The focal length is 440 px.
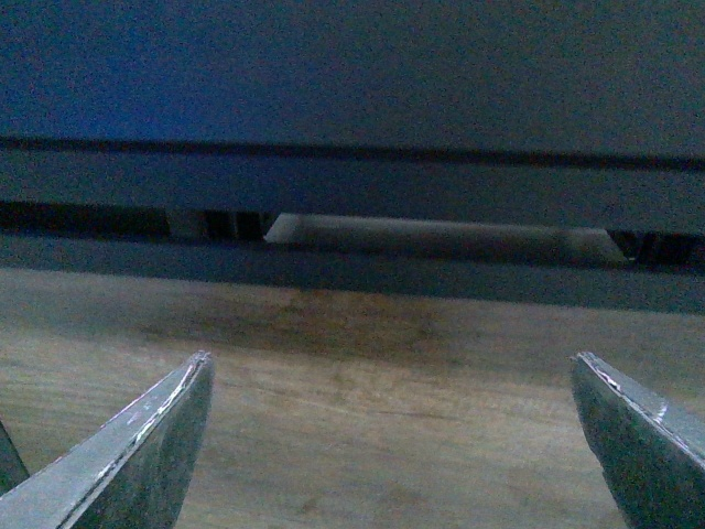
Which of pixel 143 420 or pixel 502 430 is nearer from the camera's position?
pixel 143 420

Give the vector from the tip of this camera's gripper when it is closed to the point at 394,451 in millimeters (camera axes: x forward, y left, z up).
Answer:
(267, -27, -130)

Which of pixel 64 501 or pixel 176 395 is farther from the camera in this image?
pixel 176 395

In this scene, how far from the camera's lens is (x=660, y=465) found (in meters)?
0.074

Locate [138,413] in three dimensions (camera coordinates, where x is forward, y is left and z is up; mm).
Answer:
(76, 37, -25)

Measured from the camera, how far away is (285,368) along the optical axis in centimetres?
34.0

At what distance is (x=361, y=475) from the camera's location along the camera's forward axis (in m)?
0.387

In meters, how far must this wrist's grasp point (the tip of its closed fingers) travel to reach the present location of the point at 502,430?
0.280

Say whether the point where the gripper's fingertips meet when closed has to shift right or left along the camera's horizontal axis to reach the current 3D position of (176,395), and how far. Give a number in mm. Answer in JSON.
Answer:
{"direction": "left", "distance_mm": 41}

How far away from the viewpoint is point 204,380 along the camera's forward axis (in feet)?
0.311

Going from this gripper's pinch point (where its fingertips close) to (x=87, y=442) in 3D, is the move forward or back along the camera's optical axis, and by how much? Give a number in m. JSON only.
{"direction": "back", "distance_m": 0.031}

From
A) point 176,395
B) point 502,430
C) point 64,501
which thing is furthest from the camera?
point 502,430

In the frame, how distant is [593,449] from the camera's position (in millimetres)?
92

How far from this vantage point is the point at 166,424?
7.8 cm

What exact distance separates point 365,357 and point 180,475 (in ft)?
0.804

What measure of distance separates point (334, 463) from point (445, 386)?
133 mm

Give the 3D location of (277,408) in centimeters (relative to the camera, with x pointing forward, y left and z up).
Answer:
(36.1, 6.3, -11.4)

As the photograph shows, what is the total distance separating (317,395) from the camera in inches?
13.70

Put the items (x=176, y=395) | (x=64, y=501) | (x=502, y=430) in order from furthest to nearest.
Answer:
(x=502, y=430) > (x=176, y=395) > (x=64, y=501)

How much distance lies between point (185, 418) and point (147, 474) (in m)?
0.013

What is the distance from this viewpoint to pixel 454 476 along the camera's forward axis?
1.218ft

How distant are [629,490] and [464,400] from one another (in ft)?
0.840

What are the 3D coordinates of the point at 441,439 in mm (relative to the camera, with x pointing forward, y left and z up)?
(353, -71, -137)

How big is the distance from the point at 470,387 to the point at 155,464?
28.1 centimetres

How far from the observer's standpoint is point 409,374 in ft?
1.069
